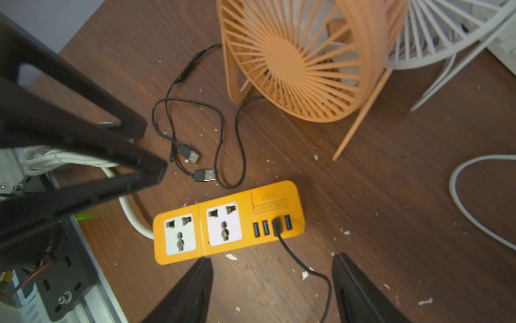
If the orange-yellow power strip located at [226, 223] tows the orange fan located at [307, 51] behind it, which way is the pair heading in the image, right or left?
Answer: left
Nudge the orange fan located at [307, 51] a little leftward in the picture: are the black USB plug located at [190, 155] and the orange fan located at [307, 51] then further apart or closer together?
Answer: closer together
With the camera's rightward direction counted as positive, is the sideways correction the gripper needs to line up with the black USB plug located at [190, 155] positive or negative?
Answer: negative
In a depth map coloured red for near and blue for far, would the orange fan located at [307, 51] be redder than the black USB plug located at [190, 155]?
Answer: yes
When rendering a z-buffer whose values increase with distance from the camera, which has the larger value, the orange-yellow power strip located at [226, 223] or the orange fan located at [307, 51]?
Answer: the orange-yellow power strip
